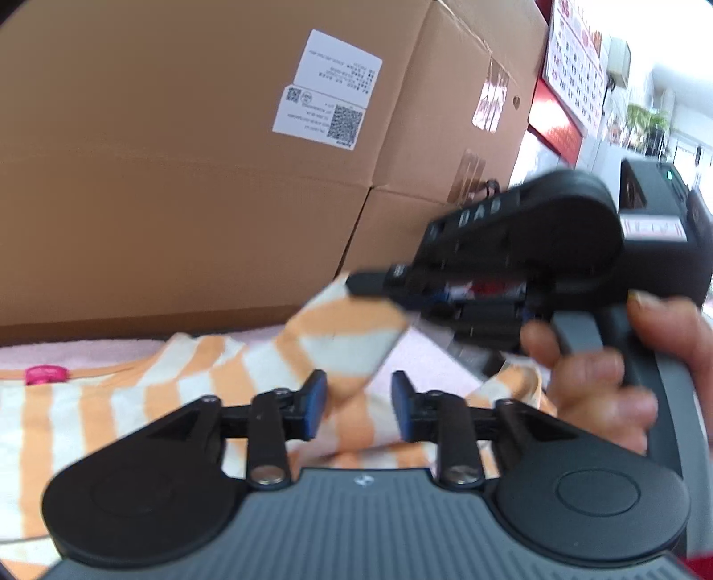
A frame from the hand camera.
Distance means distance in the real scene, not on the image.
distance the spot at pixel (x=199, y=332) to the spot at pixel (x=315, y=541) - 11.6 inches.
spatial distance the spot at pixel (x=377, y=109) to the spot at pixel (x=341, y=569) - 12.5 inches.
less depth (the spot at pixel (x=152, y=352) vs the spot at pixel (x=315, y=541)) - The spot at pixel (x=315, y=541).
